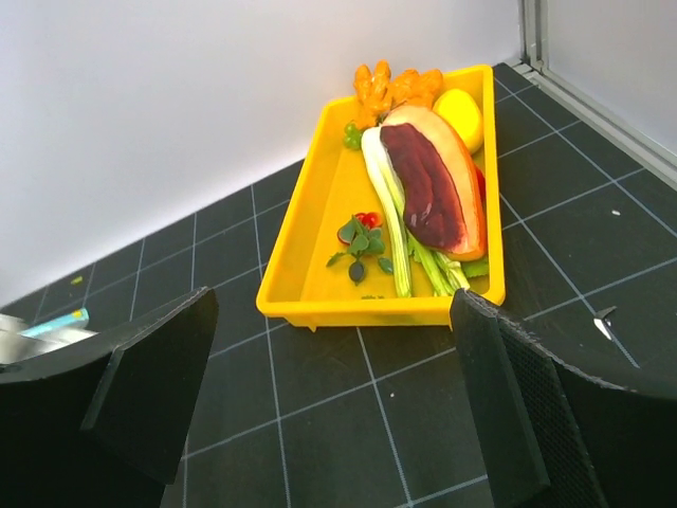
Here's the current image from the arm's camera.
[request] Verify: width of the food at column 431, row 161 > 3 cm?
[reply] Yes
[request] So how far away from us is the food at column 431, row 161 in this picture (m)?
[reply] About 0.450 m
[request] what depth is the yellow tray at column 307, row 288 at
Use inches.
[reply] About 19.7 in
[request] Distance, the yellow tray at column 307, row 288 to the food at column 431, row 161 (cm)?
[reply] About 20.4 cm
